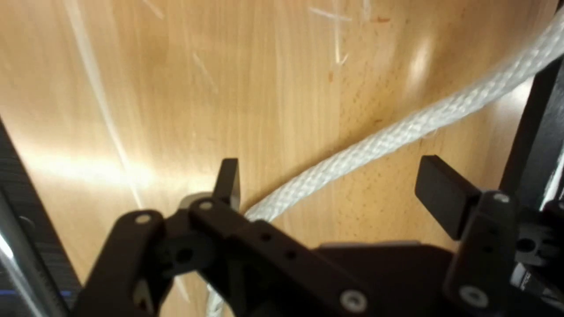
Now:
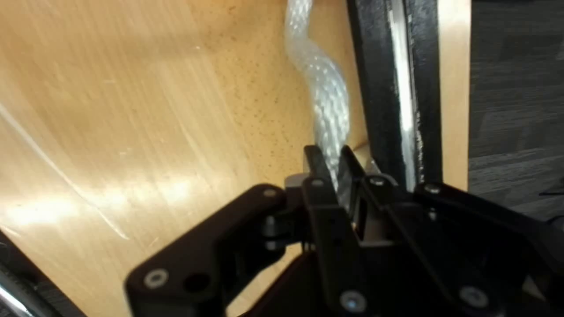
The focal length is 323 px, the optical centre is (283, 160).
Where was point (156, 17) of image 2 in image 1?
[306, 113]
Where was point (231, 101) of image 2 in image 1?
[341, 200]
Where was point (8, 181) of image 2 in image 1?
[101, 228]
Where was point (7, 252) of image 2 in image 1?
[67, 286]
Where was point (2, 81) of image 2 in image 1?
[139, 139]
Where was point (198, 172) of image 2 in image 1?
hidden
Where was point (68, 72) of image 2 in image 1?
[202, 144]
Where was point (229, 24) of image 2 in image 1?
[370, 133]
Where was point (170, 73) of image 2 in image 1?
[296, 165]
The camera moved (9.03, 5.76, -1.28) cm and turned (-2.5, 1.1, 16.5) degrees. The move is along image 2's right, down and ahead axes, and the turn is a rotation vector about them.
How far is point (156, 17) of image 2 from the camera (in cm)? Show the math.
Same point in image 1: (306, 113)
Lens distortion: small
Corrected for the turn = (306, 113) rotated by (2.5, -1.1, -16.5) degrees = (284, 95)
Parallax in x = 284 - 156 = 128 px
Pixels from centre = 284 - 283 = 1 px
Depth = (focal length × move right - pixels from centre × move ahead) / parallax = (323 × 9.03 - 1 × (-1.28)) / 128 = (2916.69 - (-1.28)) / 128 = 2917.97 / 128 = 22.8 cm
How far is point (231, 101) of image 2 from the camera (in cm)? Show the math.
Same point in image 1: (341, 200)
Lens distortion: small
Corrected for the turn = (341, 200) rotated by (2.5, -1.1, -16.5) degrees = (341, 169)
Parallax in x = 341 - 231 = 110 px
Pixels from centre = 341 - 283 = 58 px
Depth = (focal length × move right - pixels from centre × move ahead) / parallax = (323 × 9.03 - 58 × (-1.28)) / 110 = (2916.69 - (-74.24)) / 110 = 2990.93 / 110 = 27.2 cm
